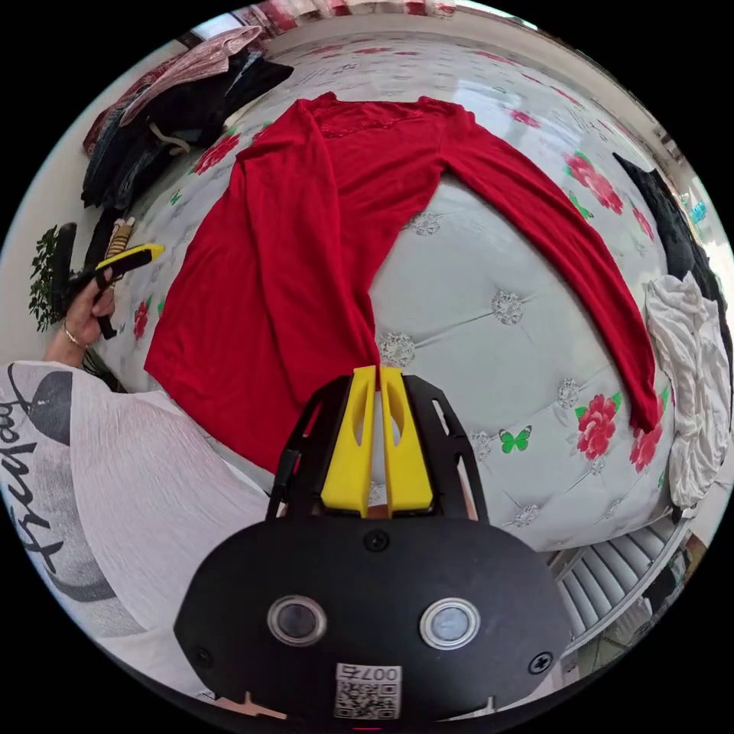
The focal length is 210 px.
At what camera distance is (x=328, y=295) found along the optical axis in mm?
282

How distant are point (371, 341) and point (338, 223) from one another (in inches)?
7.58

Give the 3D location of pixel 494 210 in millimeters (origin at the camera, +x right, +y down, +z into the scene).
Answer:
(202, -255, 243)

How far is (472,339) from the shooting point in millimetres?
262

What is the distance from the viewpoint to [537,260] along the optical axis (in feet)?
0.78

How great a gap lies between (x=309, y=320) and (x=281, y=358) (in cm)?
6.9

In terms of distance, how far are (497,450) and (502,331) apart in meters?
0.17

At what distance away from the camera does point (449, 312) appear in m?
0.27

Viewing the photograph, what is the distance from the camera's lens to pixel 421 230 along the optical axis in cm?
26.6

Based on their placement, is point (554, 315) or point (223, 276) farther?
point (223, 276)

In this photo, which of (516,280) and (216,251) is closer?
(516,280)

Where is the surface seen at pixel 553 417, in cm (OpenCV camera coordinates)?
(28.1, 6.7, 24.3)

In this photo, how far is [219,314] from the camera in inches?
12.65

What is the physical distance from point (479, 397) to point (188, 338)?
0.53 metres

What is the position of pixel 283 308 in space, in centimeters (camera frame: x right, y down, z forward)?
(-12.3, -9.5, 29.5)

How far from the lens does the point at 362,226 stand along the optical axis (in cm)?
27.2

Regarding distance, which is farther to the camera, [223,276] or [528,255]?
[223,276]

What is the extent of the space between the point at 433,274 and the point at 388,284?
0.211ft

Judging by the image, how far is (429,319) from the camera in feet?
0.89

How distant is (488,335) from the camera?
25.8cm

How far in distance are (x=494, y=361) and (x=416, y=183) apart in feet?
0.97
